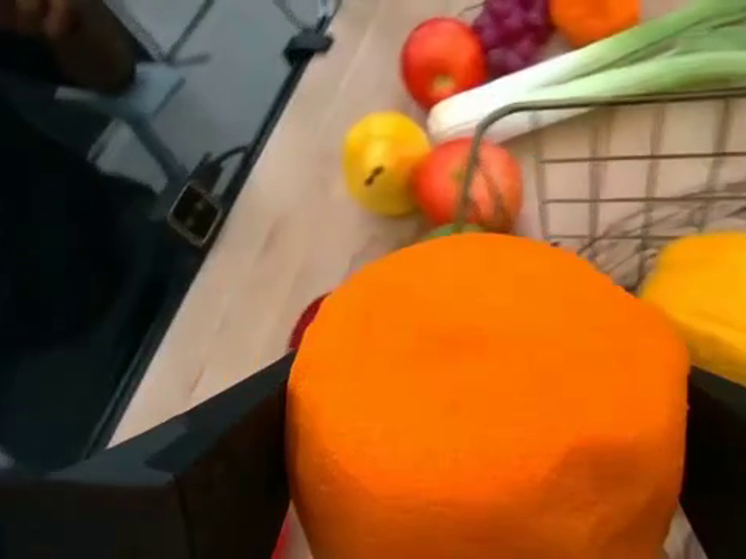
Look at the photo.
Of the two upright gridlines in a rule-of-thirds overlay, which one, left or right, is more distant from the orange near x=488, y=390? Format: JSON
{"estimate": "left"}
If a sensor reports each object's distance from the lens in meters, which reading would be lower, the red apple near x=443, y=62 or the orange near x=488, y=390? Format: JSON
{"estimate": "the orange"}
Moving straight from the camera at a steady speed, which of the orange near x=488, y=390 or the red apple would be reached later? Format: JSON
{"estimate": "the red apple"}
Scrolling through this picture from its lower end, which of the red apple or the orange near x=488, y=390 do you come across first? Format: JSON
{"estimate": "the orange"}
